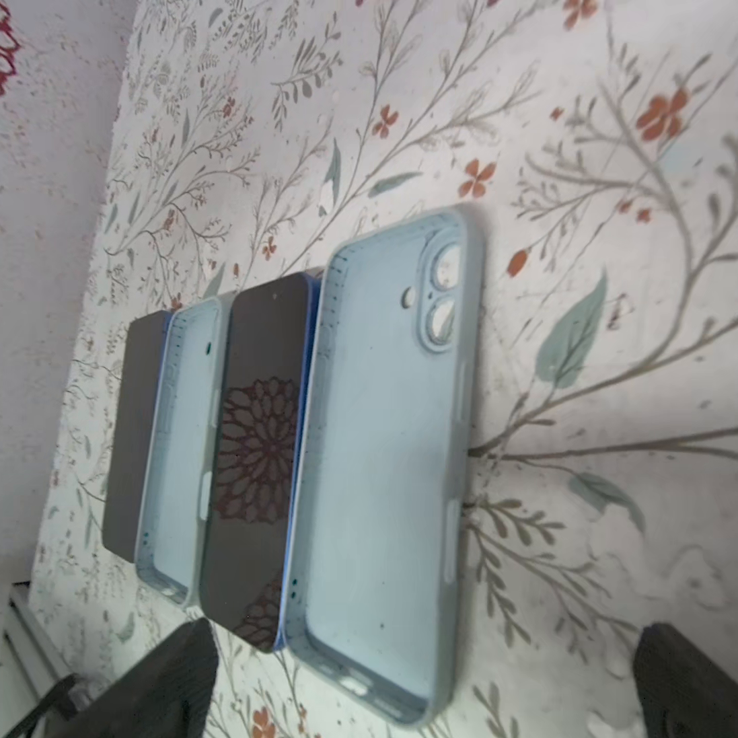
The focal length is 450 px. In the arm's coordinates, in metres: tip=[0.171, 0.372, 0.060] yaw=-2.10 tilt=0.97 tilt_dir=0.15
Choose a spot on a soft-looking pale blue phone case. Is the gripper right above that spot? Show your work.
Soft-looking pale blue phone case: at (390, 385)
Where the gripper would land: (519, 617)
Offset right in the picture ≈ -0.047 m
Offset up in the picture ≈ 0.067 m
Picture right, in the arm's axes = (cos(yaw), sin(yaw)) = (cos(-2.10), sin(-2.10)) = (-0.505, -0.863)
Picture up, in the arm's axes = (-sin(yaw), cos(yaw)) = (0.863, -0.505)
Move = offset right × picture right + offset up × picture up = -0.047 × (-0.505, -0.863) + 0.067 × (0.863, -0.505) = (0.082, 0.007) m
Target = tip + move = (0.171, 0.372) + (0.082, 0.007) = (0.253, 0.379) m
Distance to move = √(0.082² + 0.007²) = 0.082 m
Lined up (within 0.02 m)? 0.082 ≥ 0.02, so no
